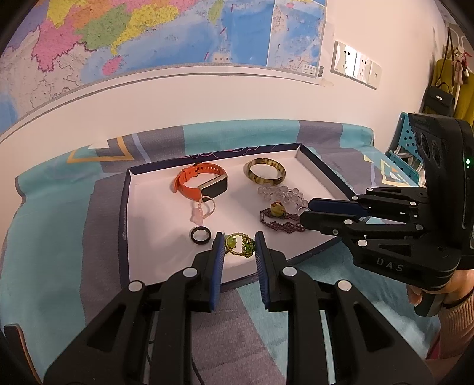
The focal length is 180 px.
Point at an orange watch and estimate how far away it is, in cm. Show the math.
Pixel: (216, 186)
Opposite edges: (173, 182), (227, 182)
Apparent size = 227 - 173 = 54 px
Real size: about 7.3 cm
Depth = focal length * real size / apparent size = 180 * 7.3 / 54 = 24.3 cm
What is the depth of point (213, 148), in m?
0.339
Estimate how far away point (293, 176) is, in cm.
29.0
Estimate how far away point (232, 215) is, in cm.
22.0
